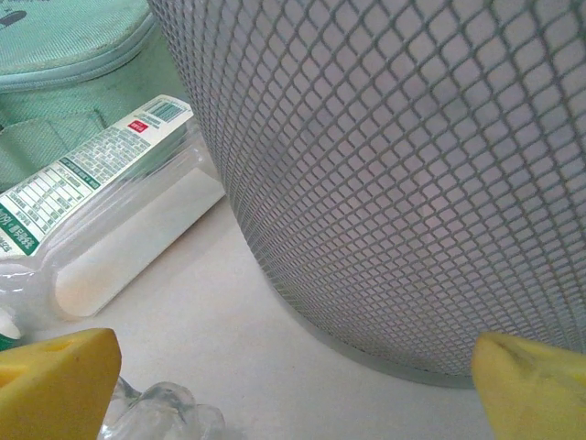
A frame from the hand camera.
Camera distance of the spot at pixel (408, 423)? Roughly is fine. Answer in a sentence.
The spot at pixel (408, 423) sits about 14 cm away.
How far away from the viewer does the spot at pixel (304, 350) sit? Roughly is fine. Answer in a sentence.
The camera is 17 cm from the spot at pixel (304, 350).
distance the spot at pixel (304, 350) and the spot at pixel (112, 302)
Roughly is fine. Tell me briefly.
approx 11 cm
From the camera, how far is the spot at pixel (15, 366)? Roughly is fine. Tell me briefly.
Somewhere near 7 cm.
Measure how much further back the spot at pixel (269, 330) is relative to the spot at pixel (18, 416). Roughly is fine. Tell me briefly.
Roughly 11 cm farther from the camera.
what is distance between the spot at pixel (315, 328) and the spot at pixel (269, 330)
Roughly is fine. Tell me briefly.
Best guess: 2 cm.
Tell me the distance from the viewpoint to the spot at pixel (112, 302). Roughly is fine. Tell me briefly.
Close to 20 cm.
If you stretched a string from the spot at pixel (408, 423) straight to the spot at pixel (15, 366), how long would it be? Roughly is fine. Tell me briefly.
Looks like 14 cm.
